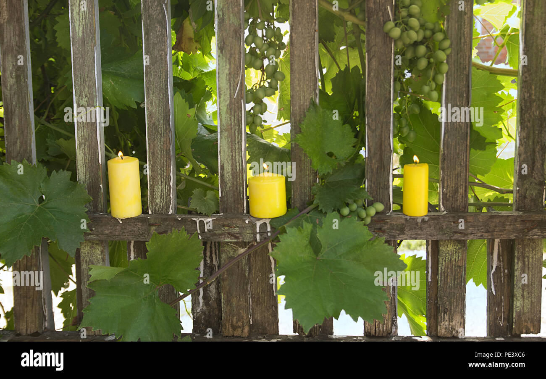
the weathered wood plank at pixel (499, 286) compared to the grape leaf at pixel (333, 270), nearer ... The grape leaf.
the vine stem at pixel (240, 256) z-depth ... 1.23 m.
direct distance the vine stem at pixel (240, 256)–the green grape cluster at pixel (255, 60) ... 0.34 m.
camera range to the green grape cluster at pixel (255, 60) ... 1.29 m.
the yellow pillar candle at pixel (124, 187) camera depth ... 1.26 m.
distance the grape leaf at pixel (333, 270) to the weathered wood plank at pixel (499, 286) ... 0.36 m.
